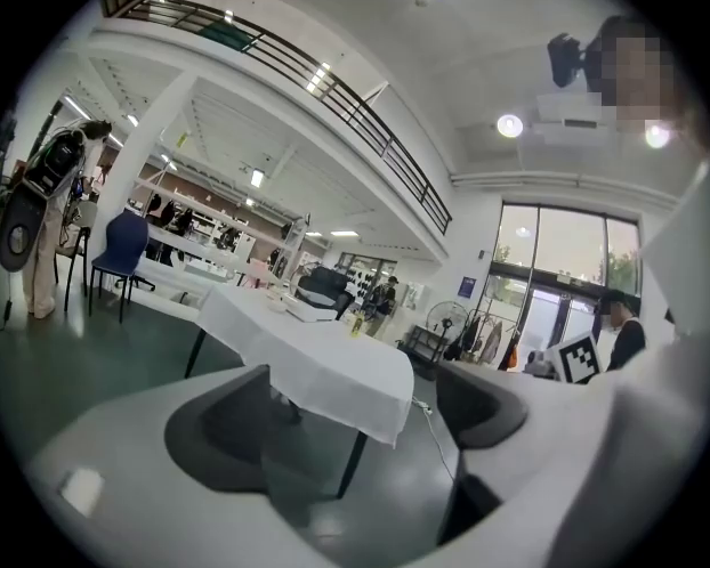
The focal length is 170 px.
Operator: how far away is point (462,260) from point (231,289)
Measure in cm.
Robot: 431.2 cm
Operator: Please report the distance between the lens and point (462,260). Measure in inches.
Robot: 143.5 in
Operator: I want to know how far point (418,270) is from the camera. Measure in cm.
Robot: 442.7 cm
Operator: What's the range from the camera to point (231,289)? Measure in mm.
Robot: 913 mm
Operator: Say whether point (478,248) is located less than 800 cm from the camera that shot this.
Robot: Yes
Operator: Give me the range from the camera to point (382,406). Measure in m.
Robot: 0.511 m
